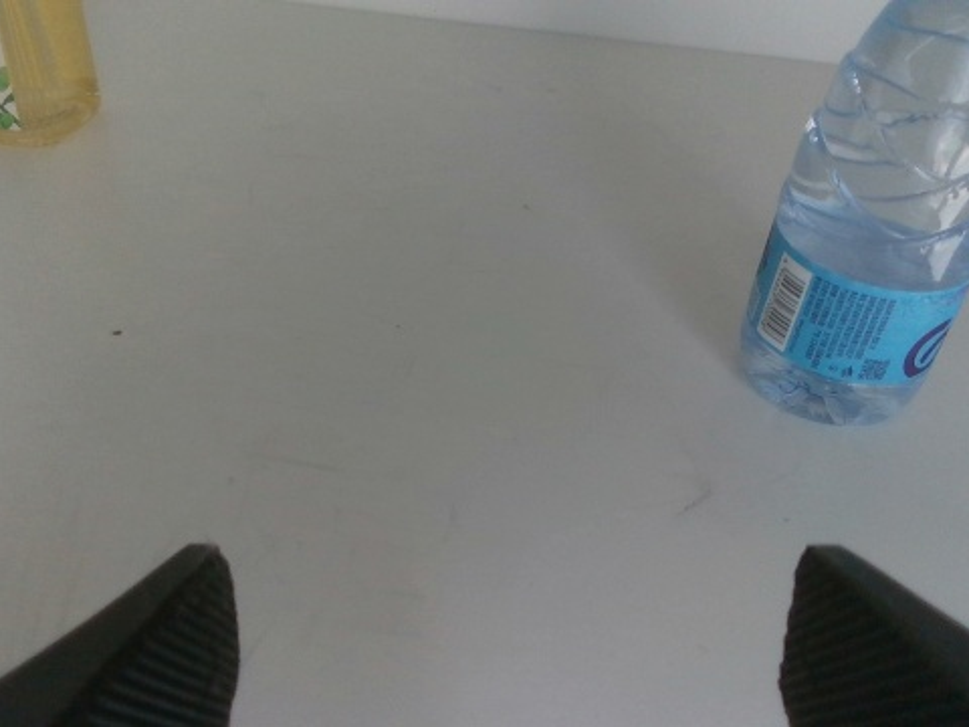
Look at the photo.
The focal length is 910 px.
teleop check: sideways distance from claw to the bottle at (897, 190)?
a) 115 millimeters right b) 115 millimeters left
a) 115 millimeters right
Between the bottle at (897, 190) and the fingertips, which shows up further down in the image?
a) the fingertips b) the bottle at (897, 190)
a) the fingertips
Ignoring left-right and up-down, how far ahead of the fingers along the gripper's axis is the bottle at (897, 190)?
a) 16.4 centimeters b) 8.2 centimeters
a) 16.4 centimeters
